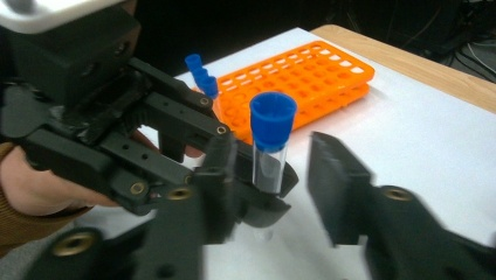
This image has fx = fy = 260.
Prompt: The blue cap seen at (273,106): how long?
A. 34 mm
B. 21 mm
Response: B

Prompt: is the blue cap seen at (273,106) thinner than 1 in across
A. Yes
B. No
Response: A

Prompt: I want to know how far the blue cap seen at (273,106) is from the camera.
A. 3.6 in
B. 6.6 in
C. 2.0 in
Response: A

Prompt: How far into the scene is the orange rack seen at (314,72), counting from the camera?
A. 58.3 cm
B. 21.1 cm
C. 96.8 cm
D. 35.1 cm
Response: D

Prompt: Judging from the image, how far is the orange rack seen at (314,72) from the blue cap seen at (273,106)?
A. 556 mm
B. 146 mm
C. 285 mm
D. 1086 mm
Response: C

